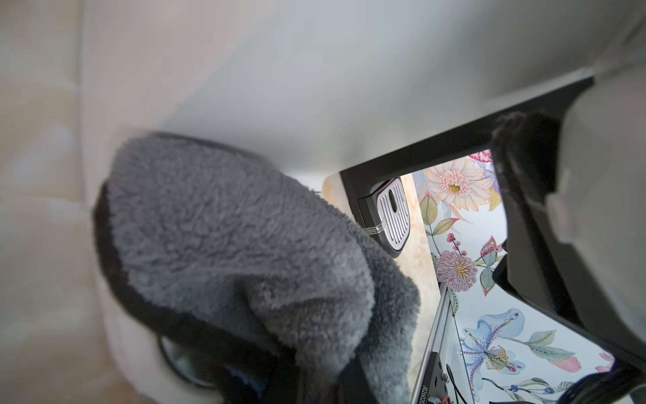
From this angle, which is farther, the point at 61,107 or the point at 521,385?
the point at 521,385

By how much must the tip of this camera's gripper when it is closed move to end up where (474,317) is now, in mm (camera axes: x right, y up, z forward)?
(355, -208, 423)

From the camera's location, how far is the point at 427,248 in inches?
18.21

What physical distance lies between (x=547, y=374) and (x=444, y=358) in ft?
0.807

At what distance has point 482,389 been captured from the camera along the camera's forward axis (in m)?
0.527

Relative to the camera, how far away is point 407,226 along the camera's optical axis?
1.008ft

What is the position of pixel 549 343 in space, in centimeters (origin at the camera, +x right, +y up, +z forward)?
(45.7, -27.4, 45.0)

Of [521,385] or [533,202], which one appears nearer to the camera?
[533,202]

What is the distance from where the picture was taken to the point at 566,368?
439 millimetres

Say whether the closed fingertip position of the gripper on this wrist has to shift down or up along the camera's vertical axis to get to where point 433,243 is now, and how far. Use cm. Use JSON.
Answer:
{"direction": "down", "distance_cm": 5.6}

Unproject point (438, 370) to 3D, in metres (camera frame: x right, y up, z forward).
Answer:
(0.176, -0.241, 0.335)

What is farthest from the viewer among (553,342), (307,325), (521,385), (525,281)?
(521,385)

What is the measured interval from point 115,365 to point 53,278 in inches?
1.39

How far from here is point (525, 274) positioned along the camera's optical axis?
94 millimetres

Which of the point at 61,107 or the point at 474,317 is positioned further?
the point at 474,317

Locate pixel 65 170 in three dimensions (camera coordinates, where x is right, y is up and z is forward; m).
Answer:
(-0.087, 0.008, 0.077)

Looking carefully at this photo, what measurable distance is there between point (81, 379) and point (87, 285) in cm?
2.8

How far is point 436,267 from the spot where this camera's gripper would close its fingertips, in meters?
0.550

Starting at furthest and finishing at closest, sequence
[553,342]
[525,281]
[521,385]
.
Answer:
[521,385]
[553,342]
[525,281]

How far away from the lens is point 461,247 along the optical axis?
1.701 feet

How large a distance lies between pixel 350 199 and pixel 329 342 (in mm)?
177

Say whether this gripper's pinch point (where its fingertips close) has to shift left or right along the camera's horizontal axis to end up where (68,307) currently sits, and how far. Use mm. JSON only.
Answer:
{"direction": "left", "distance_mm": 83}

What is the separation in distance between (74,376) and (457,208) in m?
0.589

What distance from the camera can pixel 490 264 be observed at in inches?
19.33

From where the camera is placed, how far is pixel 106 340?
0.080 m

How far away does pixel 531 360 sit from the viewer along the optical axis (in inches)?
18.45

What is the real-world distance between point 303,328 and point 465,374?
0.669m
